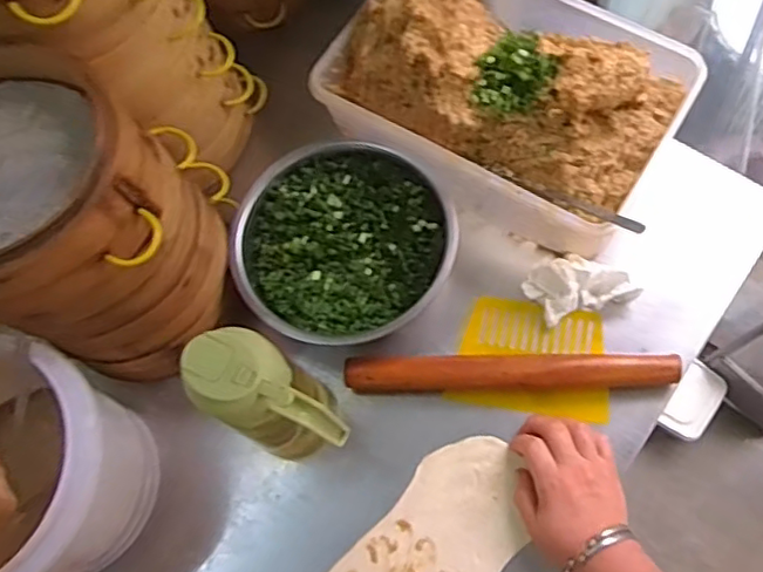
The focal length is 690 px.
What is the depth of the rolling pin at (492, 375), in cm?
61.5
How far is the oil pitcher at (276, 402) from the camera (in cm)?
53.5
